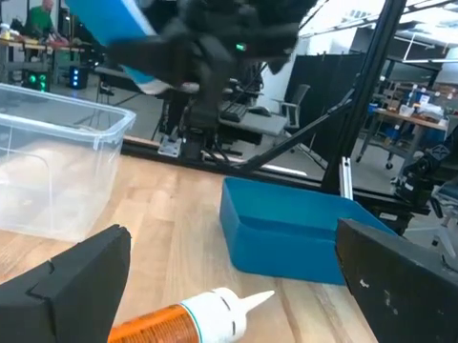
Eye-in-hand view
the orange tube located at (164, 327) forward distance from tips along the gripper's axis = 8.7 cm
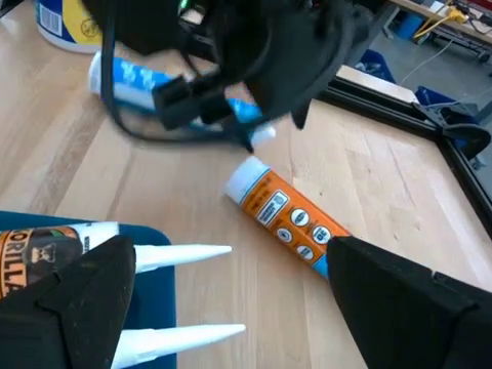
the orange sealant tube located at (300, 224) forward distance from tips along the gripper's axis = 17.9 cm
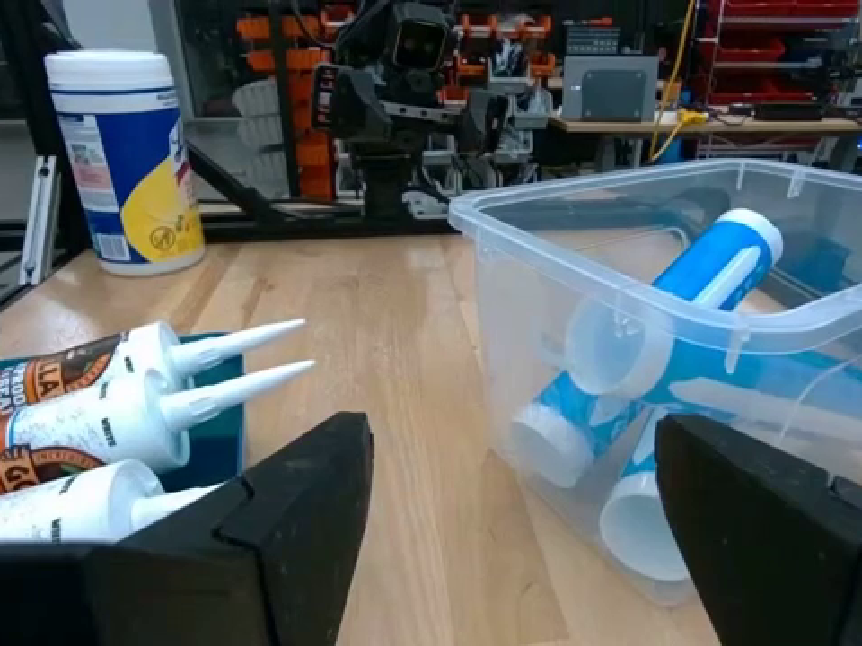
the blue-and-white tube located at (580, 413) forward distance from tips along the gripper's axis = 13.9 cm
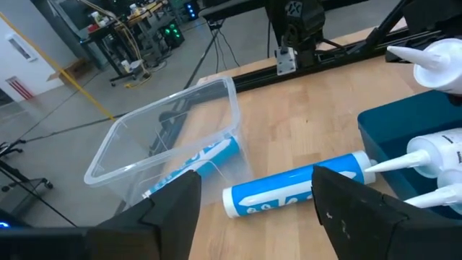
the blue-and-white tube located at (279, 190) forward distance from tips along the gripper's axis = 19.6 cm
